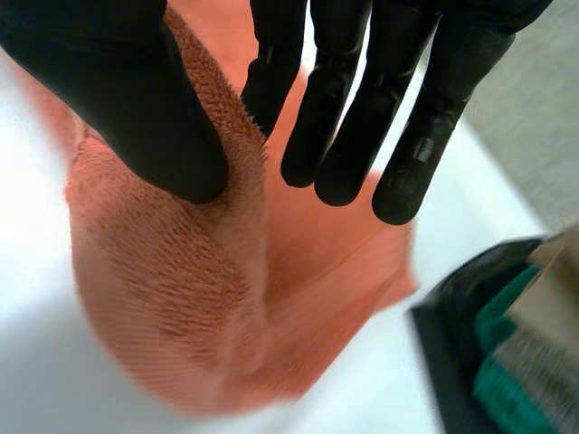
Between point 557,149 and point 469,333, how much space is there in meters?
0.42

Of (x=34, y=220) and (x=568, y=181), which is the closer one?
(x=34, y=220)

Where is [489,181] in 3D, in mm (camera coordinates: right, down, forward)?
(312, -50, 543)

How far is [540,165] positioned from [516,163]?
0.111 ft

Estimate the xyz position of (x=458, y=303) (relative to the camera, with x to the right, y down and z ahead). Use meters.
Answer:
(0.138, 0.072, 0.285)

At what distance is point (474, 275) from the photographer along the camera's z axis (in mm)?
321

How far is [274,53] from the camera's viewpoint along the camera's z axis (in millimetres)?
134

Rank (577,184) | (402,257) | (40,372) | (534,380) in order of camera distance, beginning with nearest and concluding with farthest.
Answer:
1. (40,372)
2. (534,380)
3. (402,257)
4. (577,184)

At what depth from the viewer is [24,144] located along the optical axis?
200 millimetres

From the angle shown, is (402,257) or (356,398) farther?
(402,257)

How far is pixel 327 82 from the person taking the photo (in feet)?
0.44

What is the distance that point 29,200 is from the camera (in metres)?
0.19

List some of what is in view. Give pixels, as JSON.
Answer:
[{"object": "towel", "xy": [182, 289]}]

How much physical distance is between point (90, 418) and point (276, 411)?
0.316 ft

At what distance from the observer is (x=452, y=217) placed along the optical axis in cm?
41.8

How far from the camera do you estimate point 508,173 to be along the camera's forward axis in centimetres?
58.7

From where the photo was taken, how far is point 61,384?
15.9cm

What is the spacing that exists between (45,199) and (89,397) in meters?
0.10
